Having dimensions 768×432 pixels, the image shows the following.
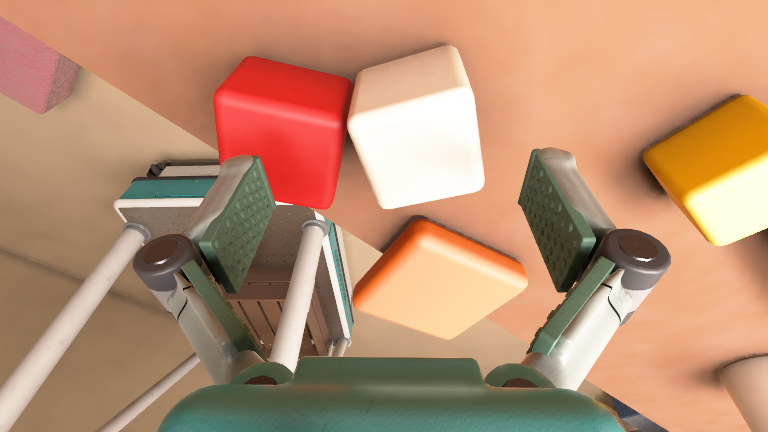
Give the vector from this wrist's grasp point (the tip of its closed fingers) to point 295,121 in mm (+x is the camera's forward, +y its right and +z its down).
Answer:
(24, -43, -28)

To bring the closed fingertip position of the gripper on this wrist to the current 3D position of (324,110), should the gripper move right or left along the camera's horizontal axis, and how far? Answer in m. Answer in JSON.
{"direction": "left", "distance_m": 0.031}

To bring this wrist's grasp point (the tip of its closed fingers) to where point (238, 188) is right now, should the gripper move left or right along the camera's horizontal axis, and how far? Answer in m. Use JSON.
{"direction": "left", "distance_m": 0.051}

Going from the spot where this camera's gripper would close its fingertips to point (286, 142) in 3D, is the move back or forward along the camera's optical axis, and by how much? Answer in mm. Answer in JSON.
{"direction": "forward", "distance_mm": 32}

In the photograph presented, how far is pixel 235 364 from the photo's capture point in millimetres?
78

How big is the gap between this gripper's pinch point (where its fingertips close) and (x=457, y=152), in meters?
0.038

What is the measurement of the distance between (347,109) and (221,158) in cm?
6.7

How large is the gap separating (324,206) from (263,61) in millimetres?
80

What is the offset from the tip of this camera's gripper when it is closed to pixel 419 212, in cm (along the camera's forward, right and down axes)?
(12.7, 2.2, 1.2)

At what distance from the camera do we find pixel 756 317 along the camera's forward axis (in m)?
0.344

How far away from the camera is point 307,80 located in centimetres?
17.8

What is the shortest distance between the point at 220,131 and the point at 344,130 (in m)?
0.057

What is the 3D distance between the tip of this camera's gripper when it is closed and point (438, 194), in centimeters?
4.4

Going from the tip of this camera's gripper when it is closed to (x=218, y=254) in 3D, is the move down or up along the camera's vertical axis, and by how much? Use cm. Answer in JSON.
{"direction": "down", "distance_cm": 2.5}

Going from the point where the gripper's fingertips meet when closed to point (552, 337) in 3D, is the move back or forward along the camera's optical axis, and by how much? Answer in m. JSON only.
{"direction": "back", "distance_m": 0.062}

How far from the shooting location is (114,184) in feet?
4.037

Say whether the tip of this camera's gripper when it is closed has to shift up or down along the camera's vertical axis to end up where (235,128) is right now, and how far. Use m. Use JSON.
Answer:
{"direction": "up", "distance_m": 0.025}

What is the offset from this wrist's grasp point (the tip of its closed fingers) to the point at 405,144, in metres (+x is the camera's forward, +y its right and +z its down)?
(0.019, 0.005, -0.016)

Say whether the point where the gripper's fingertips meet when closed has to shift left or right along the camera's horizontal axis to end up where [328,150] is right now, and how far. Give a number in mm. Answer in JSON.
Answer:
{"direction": "left", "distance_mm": 30}

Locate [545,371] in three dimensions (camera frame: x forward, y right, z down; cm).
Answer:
(7.5, 3.4, 3.3)
